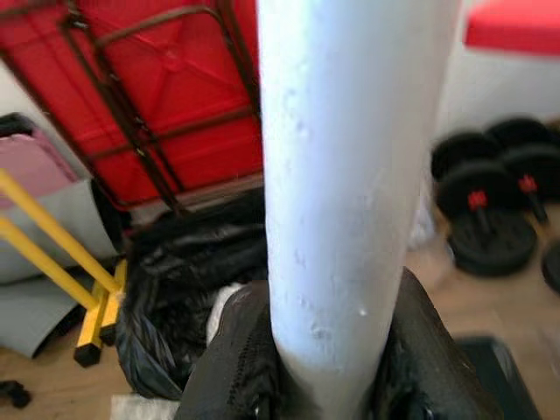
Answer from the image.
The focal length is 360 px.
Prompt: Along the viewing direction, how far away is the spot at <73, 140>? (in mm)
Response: 1021

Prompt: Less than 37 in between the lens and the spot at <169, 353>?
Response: Yes.

